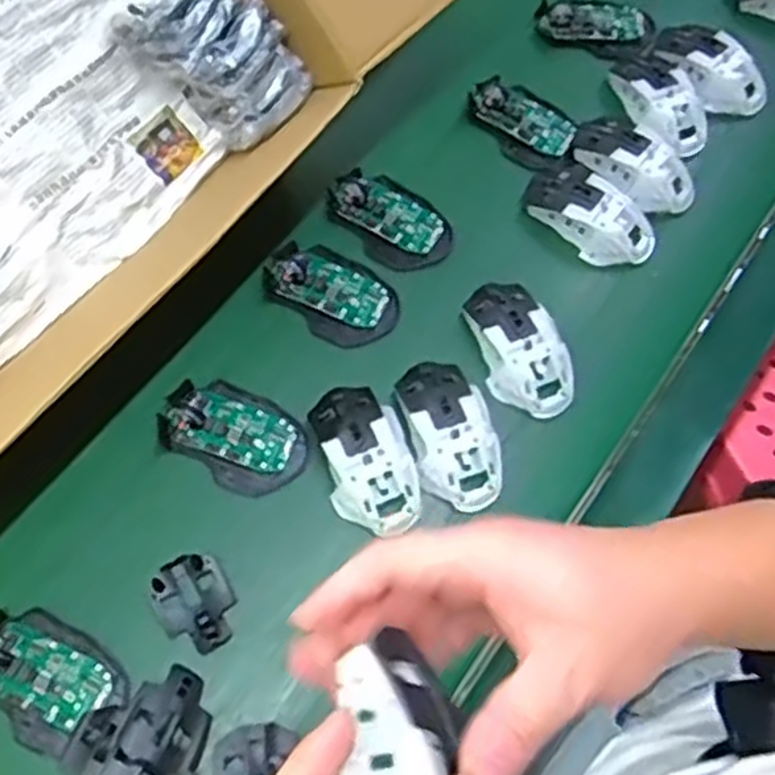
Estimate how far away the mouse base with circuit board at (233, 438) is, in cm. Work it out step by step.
Edges: (170, 393), (298, 475)
Real size ≈ 11.7 cm
Apparent size = √((298 − 170)² + (475 − 393)²) = 152 px
Focal length ≈ 840 px
Distance from the camera = focal length × real size ÷ apparent size = 840 × 11.7 ÷ 152 = 64.7 cm
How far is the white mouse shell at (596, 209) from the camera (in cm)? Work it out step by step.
Edges: (538, 172), (644, 262)
Real size ≈ 12.1 cm
Apparent size = √((644 − 538)² + (262 − 172)²) = 139 px
Distance from the camera = focal length × real size ÷ apparent size = 840 × 12.1 ÷ 139 = 73.1 cm
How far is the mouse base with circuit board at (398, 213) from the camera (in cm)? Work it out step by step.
Edges: (344, 175), (435, 265)
Real size ≈ 11.2 cm
Apparent size = √((435 − 344)² + (265 − 175)²) = 128 px
Distance from the camera = focal length × real size ÷ apparent size = 840 × 11.2 ÷ 128 = 73.5 cm
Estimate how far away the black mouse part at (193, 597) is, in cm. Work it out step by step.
Edges: (201, 553), (201, 654)
Real size ≈ 7.1 cm
Apparent size = 654 − 553 = 101 px
Distance from the camera = focal length × real size ÷ apparent size = 840 × 7.1 ÷ 101 = 59.0 cm
